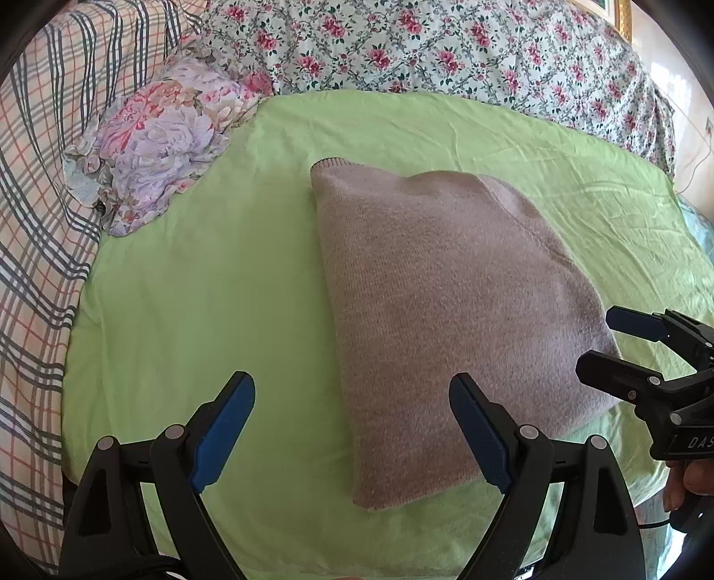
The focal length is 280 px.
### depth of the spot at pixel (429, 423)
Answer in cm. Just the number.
14

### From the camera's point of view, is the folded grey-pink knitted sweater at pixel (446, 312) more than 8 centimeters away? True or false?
true

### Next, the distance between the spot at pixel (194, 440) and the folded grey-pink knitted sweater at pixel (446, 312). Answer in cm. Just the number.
15

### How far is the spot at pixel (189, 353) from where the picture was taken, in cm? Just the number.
20

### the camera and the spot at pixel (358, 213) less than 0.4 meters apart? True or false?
true

